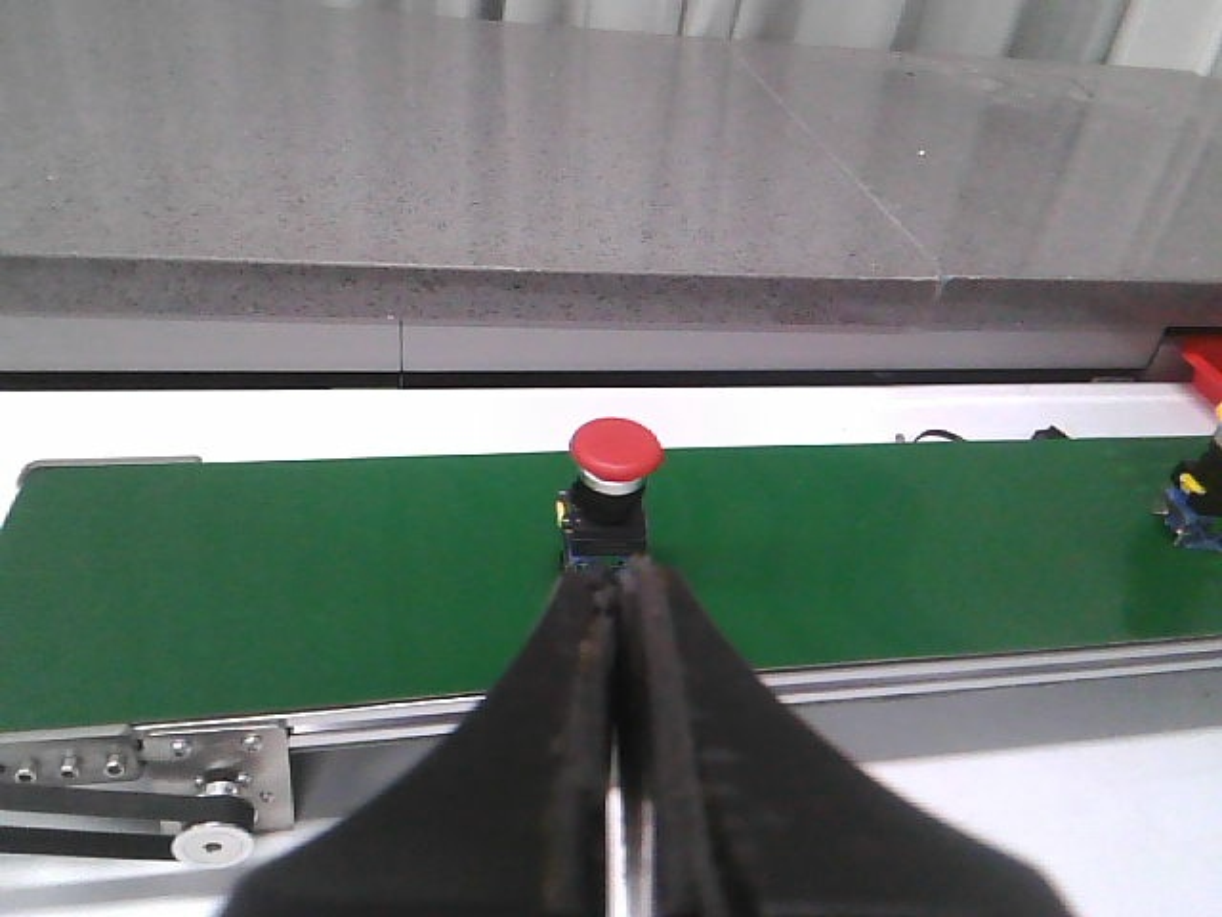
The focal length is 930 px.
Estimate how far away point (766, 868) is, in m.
0.060
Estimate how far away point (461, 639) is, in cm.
38.3
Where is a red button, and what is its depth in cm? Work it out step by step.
Location: (617, 449)
Edges: (571, 450), (663, 450)
Apparent size = 663 - 571 = 92 px
Actual size ≈ 3.8 cm
Depth = focal length × actual size / apparent size = 930 × 3.8 / 92 = 38.4 cm
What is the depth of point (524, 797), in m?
0.068
